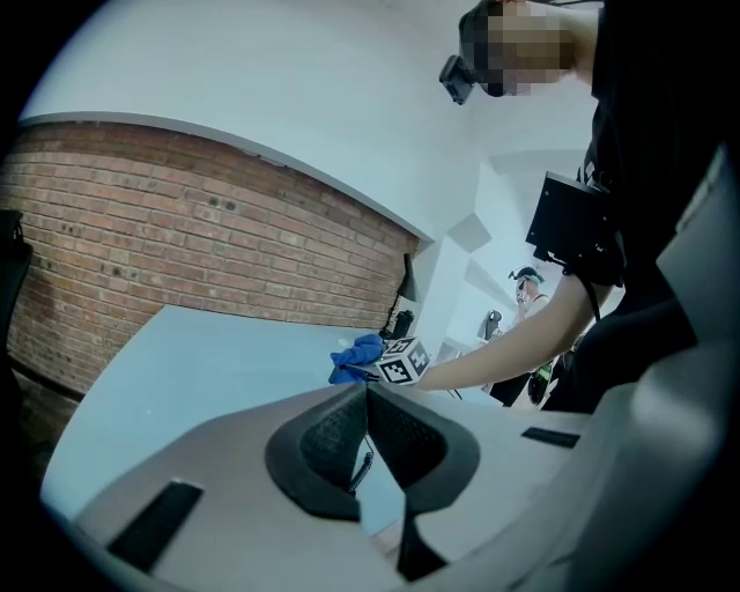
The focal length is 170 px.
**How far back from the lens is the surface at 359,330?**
~103.8 centimetres

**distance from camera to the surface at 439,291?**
~112.8 centimetres

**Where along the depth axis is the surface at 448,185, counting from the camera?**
~98.1 centimetres

